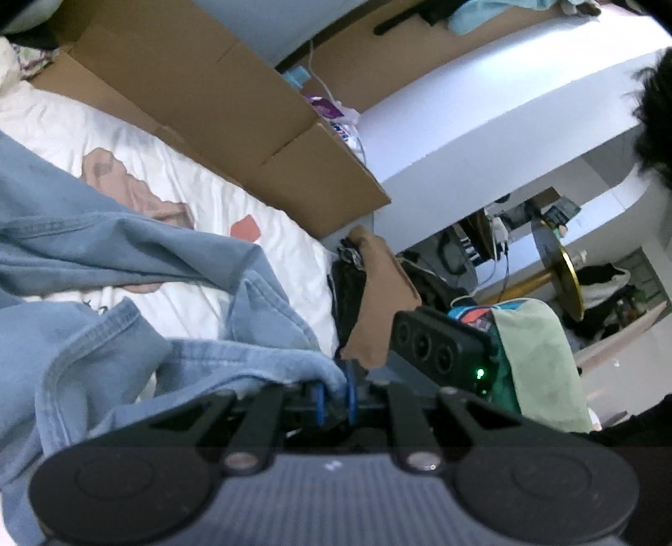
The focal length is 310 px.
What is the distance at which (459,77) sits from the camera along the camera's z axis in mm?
591

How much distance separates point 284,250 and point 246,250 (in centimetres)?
16.7

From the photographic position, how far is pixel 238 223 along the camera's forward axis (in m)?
0.506

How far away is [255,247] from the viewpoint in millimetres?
423

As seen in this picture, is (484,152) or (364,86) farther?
(364,86)

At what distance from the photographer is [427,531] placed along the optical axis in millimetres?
40

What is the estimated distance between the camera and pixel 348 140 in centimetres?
61.2

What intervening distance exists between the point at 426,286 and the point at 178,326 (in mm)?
673

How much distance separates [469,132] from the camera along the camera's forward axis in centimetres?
57.0

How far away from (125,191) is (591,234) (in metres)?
2.346

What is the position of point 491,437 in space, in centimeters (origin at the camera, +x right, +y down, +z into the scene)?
(3.9, 3.7, 6.4)

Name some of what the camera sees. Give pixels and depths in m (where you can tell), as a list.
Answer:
- white desk (504,118): 0.539 m
- trousers (177,366)

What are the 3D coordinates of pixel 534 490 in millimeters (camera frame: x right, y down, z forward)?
(41, 41, 43)

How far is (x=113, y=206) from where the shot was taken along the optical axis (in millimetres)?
280

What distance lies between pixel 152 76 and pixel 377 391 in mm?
637

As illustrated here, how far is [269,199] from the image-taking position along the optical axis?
0.650 metres

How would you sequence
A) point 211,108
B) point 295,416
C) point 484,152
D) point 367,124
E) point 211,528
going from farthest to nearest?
point 367,124 > point 484,152 > point 211,108 > point 295,416 > point 211,528

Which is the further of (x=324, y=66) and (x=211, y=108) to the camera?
(x=324, y=66)
